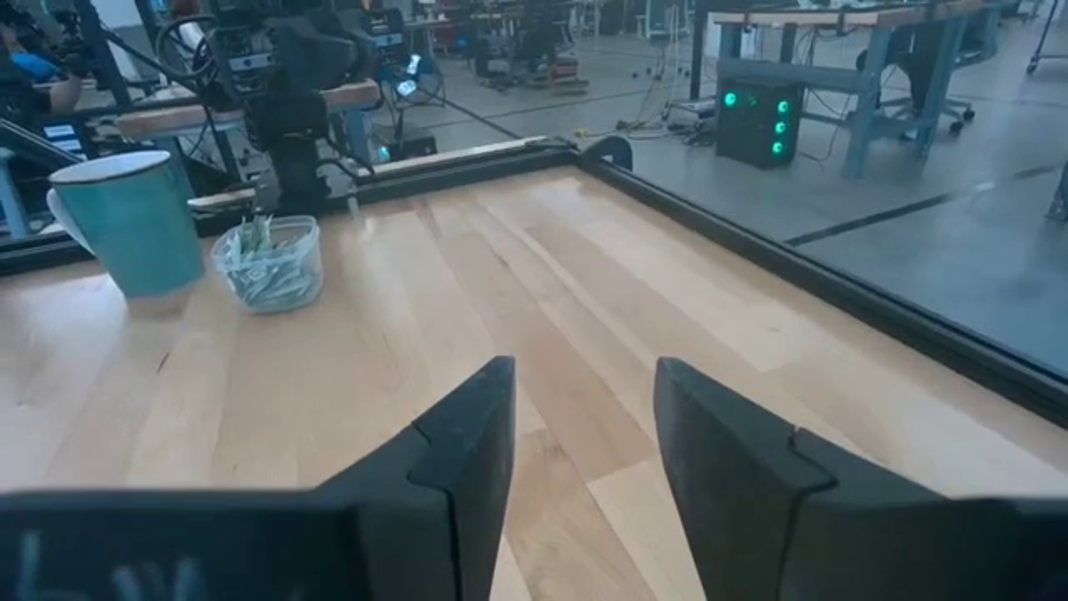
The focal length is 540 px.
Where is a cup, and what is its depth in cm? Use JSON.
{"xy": [117, 199], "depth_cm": 47.2}
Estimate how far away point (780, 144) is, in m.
3.504
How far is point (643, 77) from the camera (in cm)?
463.7
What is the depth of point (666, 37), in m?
4.595
